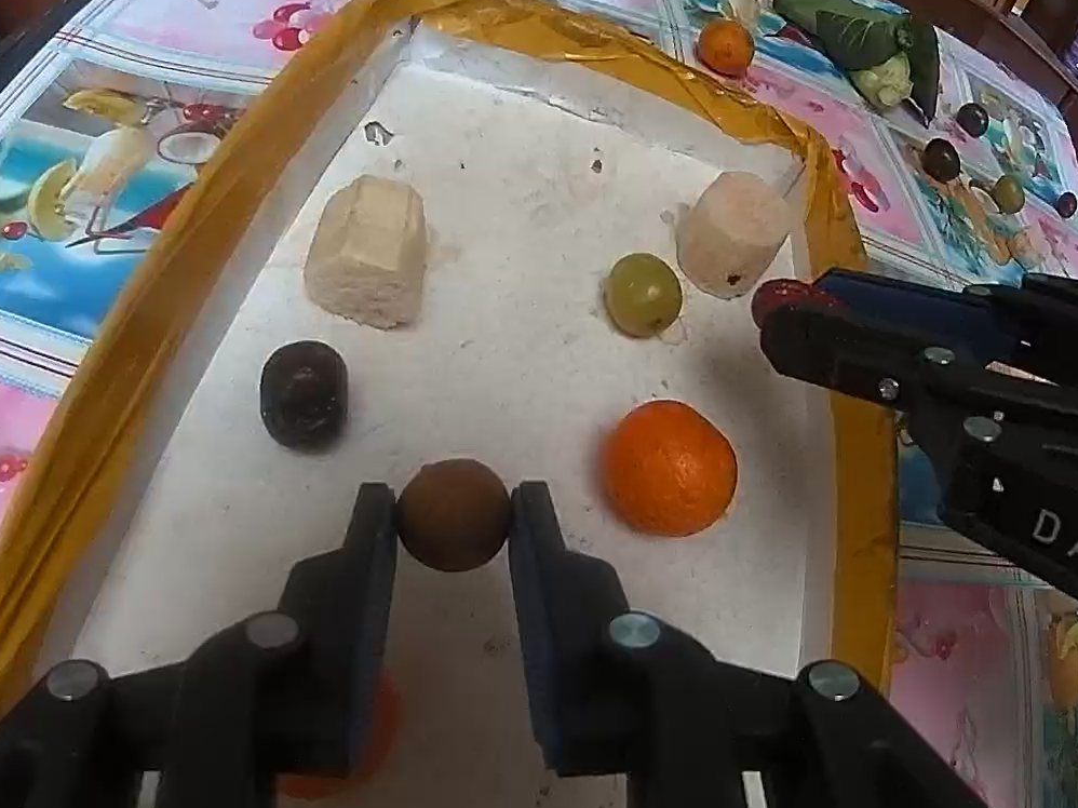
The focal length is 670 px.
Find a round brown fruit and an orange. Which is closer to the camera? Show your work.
Round brown fruit: at (456, 513), depth: about 11.2 cm
Orange: at (669, 469), depth: about 14.7 cm
Depths: 11.2 < 14.7
Answer: round brown fruit
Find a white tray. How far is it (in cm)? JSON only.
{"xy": [547, 191], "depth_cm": 23.5}
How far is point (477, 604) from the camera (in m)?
0.15
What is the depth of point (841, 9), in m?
0.36
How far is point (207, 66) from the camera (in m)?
0.26
